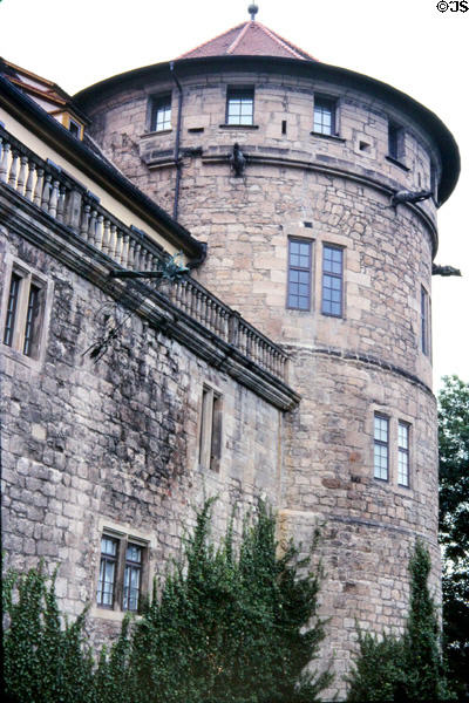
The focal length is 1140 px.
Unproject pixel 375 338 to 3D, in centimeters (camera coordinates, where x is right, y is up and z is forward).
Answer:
(311, 30, 2514)

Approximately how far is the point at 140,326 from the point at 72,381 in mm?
2446

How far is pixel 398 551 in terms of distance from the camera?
78.6 ft

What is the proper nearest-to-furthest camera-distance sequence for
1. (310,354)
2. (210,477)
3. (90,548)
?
1. (90,548)
2. (210,477)
3. (310,354)

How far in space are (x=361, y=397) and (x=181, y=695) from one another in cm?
918

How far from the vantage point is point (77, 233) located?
54.3ft

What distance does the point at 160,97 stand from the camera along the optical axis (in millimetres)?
26734

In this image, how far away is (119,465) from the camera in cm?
1689

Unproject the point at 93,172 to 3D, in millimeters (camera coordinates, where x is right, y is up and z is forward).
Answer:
(-2694, 3409, 21781)

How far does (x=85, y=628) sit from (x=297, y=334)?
1015cm

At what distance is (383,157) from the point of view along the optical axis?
26.6m

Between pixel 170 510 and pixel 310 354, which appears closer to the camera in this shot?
pixel 170 510

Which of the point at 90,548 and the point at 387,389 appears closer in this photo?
the point at 90,548

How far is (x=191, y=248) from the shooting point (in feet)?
80.8

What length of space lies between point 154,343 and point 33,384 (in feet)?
12.4

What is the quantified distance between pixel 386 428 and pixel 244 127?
7.40m

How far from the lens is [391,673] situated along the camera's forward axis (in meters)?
21.9

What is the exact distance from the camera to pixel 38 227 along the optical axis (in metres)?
15.2

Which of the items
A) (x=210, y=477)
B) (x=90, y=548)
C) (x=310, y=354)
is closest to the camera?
(x=90, y=548)

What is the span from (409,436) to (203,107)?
8757 millimetres

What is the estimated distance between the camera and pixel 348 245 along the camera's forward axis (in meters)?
25.3

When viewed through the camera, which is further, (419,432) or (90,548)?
(419,432)

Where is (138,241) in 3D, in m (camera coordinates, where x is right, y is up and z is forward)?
(-1.55, 1.78, 18.52)
